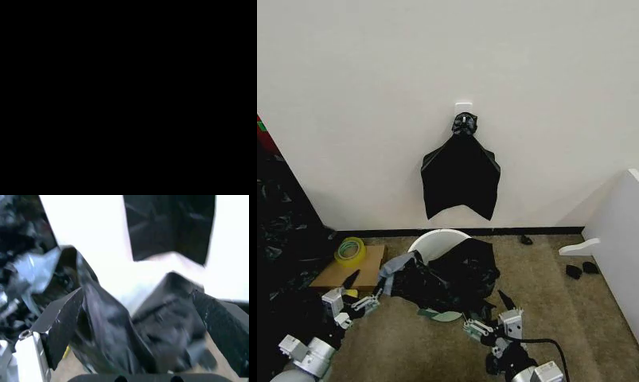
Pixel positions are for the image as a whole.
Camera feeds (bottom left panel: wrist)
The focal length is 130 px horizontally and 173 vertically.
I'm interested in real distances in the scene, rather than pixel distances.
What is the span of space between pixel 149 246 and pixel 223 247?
0.26m

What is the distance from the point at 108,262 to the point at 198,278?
0.42 metres

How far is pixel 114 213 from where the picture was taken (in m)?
0.53

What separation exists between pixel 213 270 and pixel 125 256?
0.36 meters

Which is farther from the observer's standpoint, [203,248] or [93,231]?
[93,231]

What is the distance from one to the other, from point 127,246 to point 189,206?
0.872 ft

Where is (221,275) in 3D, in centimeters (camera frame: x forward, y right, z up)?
(48.0, 37.8, 3.9)

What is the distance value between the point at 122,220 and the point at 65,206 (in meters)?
0.29

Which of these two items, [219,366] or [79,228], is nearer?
[219,366]

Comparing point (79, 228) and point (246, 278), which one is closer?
point (246, 278)

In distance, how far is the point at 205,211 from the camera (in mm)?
356

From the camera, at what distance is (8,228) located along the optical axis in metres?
0.62

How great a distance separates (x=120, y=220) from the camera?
1.746ft

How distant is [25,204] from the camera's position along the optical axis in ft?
2.24

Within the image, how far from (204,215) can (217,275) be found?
0.22 m

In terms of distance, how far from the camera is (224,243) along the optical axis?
431mm

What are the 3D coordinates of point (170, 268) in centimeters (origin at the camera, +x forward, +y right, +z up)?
(54.7, 20.5, 6.6)

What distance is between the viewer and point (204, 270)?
0.49 meters

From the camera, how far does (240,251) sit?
0.42m

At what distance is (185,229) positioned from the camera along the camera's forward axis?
43.1 centimetres

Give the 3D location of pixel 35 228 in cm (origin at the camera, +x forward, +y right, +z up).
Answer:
(66.6, -46.0, 23.9)
